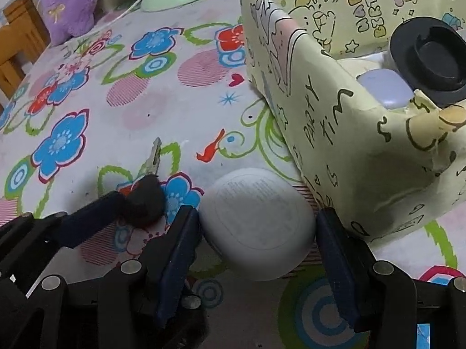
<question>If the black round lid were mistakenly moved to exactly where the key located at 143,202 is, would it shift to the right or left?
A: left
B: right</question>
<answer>A</answer>
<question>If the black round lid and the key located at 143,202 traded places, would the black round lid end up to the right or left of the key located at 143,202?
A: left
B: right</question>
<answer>A</answer>
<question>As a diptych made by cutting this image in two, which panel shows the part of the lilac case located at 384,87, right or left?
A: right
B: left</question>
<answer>A</answer>
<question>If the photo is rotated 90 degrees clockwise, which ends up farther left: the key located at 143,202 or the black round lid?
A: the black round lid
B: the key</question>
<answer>B</answer>
